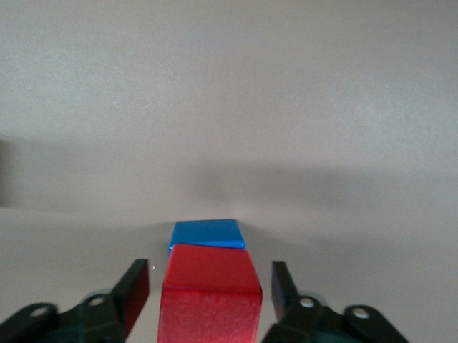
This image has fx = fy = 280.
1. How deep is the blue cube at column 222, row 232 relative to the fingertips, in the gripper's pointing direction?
About 37 millimeters along the axis.
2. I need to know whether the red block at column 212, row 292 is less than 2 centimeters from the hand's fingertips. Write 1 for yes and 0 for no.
0
